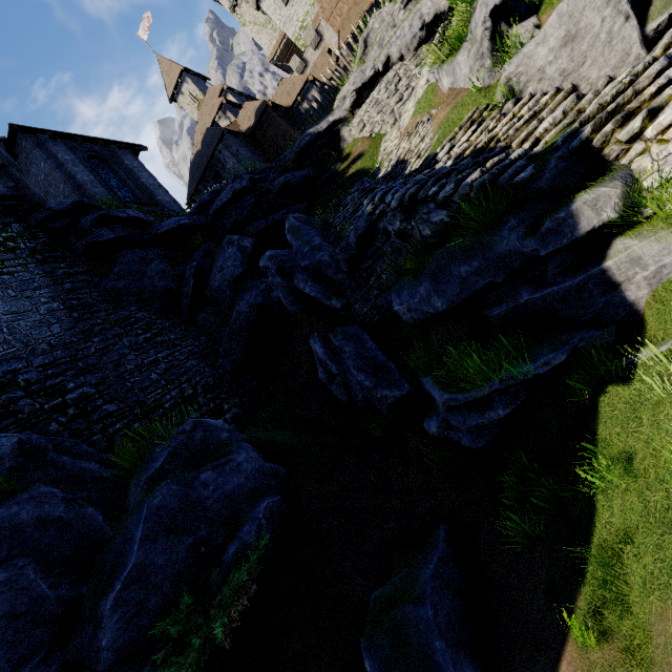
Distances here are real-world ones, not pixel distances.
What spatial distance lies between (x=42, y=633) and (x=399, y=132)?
18940 millimetres

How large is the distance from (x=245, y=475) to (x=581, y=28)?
36.3 ft

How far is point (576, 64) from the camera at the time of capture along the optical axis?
6.29 meters

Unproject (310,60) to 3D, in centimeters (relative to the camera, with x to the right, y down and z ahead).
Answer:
(-307, -3292, 4012)

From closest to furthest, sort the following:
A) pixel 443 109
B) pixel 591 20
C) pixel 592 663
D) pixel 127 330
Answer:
pixel 592 663 < pixel 591 20 < pixel 443 109 < pixel 127 330

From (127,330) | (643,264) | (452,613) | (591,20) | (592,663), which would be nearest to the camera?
(592,663)

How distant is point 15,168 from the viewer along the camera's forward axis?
15.2 m

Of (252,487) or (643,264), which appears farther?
(252,487)

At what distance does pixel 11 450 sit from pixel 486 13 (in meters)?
15.4

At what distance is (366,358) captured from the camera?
9.53m

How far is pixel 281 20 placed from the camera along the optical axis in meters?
44.8

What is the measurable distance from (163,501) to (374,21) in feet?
77.0

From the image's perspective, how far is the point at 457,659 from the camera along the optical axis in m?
4.55

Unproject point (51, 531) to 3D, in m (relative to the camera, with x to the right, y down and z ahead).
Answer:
(-5.44, 3.75, 6.43)

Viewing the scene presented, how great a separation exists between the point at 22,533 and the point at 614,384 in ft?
33.6

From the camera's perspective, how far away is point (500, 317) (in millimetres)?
6523

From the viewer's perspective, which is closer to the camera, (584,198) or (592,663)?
(592,663)

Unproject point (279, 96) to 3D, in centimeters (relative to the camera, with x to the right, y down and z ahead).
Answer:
(-496, -2120, 2969)

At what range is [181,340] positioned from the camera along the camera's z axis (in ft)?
48.6

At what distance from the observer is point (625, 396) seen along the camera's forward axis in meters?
4.59

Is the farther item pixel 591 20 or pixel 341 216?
pixel 341 216

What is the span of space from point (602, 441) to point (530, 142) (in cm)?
530

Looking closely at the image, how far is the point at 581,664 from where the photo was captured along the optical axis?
11.8 feet
